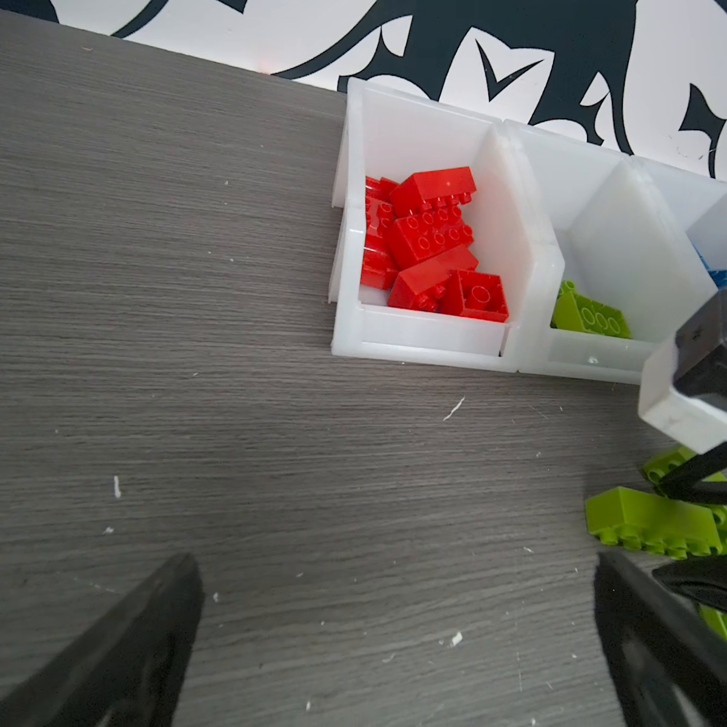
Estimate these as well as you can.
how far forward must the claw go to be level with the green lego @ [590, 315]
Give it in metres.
0.21m

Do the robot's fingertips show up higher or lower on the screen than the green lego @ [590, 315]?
Lower

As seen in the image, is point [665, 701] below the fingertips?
Yes

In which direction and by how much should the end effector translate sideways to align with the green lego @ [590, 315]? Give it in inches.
Right: 6in

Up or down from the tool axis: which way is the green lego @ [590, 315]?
Down

